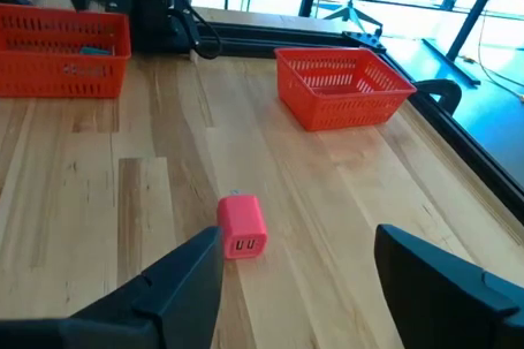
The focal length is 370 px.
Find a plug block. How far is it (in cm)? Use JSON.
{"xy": [242, 226], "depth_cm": 28.4}
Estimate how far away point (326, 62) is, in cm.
51.8
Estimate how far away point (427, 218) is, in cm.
38.3
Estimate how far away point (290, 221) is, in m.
0.34
